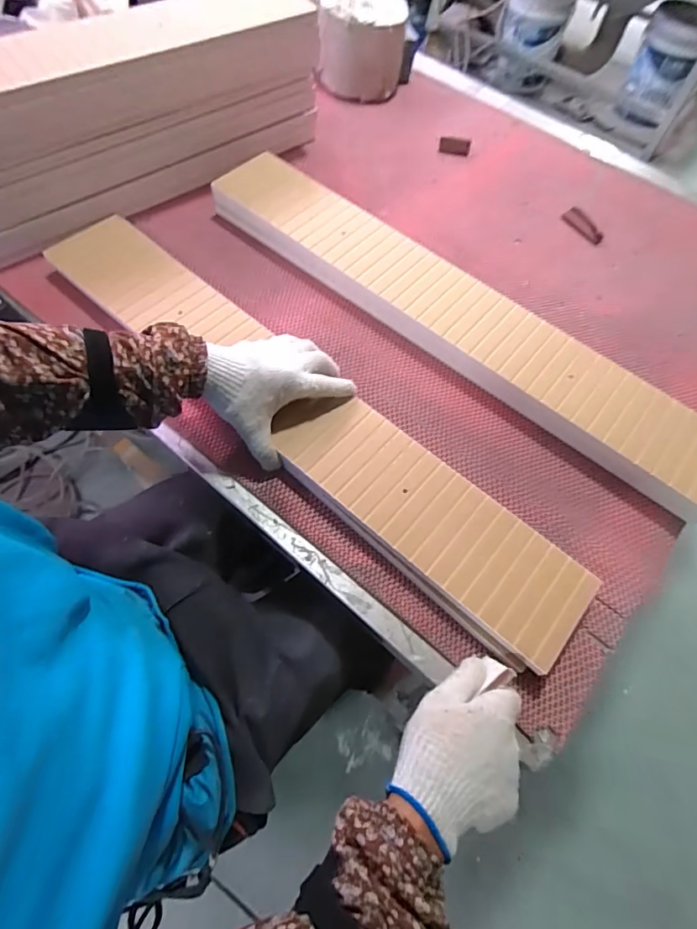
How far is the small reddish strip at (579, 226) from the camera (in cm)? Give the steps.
Edges: (566, 211), (602, 240)
True size ~ 7.5 cm
Size in pixels = sqrt((602 - 566)**2 + (240 - 211)**2) = 46 px
Focal length ~ 480 px
Distance = focal length * true size / size in pixels = 480 * 7.5 / 46 = 78.3 cm
